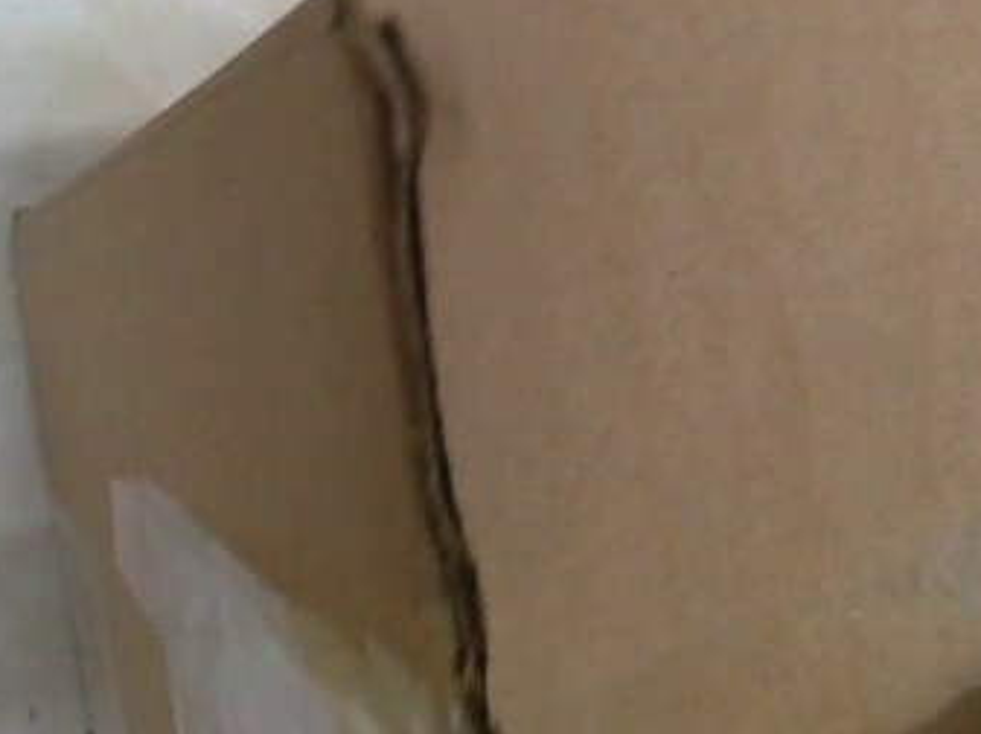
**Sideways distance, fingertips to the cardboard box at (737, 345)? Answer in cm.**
1.6cm to the right

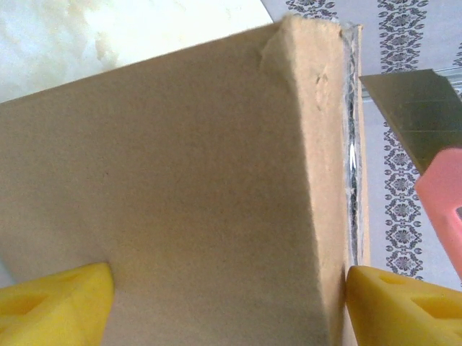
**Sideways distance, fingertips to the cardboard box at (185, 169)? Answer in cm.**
1.0cm to the left

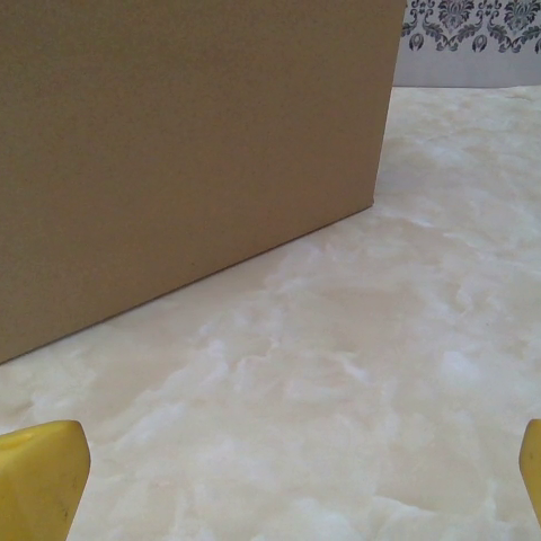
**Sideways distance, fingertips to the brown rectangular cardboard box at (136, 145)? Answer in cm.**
6.5cm to the left

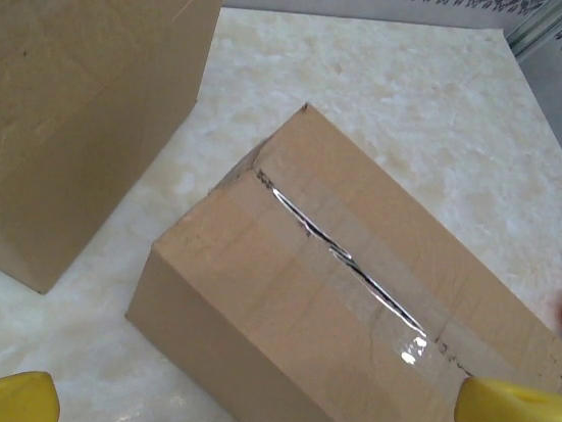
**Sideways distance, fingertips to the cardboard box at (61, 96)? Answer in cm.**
8.2cm to the left

